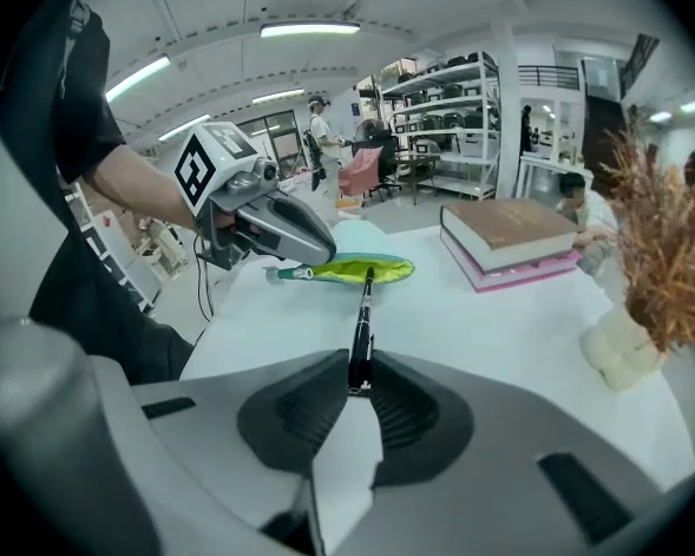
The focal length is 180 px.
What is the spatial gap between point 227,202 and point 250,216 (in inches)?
1.02

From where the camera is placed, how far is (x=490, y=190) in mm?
1942

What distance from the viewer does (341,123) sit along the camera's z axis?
12.686 feet

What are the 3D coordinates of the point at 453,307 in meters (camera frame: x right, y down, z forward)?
(0.143, 0.042, 0.218)

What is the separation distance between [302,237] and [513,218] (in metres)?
0.32

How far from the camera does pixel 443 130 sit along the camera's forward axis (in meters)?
1.79

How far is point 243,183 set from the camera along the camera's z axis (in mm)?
152

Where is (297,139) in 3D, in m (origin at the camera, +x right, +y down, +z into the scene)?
(-1.519, -4.007, 4.334)

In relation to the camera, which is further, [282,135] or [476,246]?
[282,135]

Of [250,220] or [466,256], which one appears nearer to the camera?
[250,220]

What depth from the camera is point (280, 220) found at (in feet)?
0.56

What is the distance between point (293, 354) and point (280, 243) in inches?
5.67

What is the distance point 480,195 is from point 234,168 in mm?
2737

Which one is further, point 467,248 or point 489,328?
point 467,248

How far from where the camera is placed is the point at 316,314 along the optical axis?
0.875 ft

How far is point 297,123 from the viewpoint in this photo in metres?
4.07

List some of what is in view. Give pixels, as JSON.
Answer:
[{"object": "black pen", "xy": [361, 321]}]

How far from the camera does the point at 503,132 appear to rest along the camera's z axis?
54.09 inches
